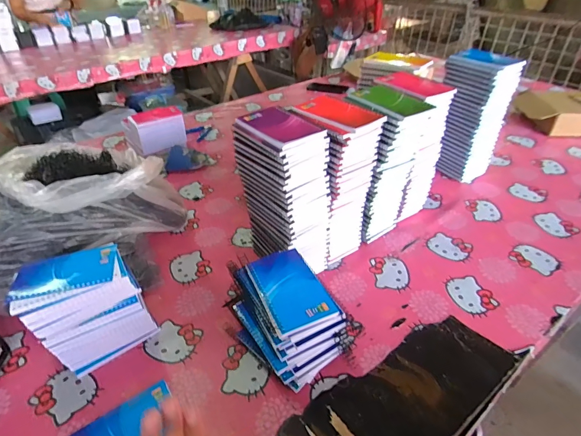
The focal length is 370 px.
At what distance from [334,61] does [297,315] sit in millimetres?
2356

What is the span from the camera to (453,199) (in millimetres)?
927

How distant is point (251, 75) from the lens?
2780mm

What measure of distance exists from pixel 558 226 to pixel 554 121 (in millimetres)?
523

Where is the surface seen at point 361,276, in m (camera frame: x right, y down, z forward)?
(0.135, 0.112, 0.709)

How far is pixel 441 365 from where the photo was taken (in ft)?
1.840

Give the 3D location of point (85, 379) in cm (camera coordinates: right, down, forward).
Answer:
(-30.8, 24.2, 54.3)

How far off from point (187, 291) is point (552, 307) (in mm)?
657

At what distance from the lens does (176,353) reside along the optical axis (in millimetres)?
573

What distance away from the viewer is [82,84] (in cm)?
198.3

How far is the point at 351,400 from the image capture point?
520 millimetres

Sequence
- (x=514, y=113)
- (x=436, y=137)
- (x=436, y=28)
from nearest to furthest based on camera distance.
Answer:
(x=436, y=137), (x=514, y=113), (x=436, y=28)

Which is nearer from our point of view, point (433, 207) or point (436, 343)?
point (436, 343)

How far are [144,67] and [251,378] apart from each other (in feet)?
6.982

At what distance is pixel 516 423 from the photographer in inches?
55.71

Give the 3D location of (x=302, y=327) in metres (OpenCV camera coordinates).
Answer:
(0.014, 0.139, 0.469)

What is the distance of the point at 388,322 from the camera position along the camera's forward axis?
625 millimetres

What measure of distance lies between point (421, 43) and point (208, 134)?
1539mm

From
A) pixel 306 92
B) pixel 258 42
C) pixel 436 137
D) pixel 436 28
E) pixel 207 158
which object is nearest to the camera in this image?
pixel 436 137

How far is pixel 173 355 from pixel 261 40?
248.0 cm

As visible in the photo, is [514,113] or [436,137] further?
[514,113]

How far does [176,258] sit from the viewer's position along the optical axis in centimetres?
74.7

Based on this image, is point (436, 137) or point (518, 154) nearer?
point (436, 137)
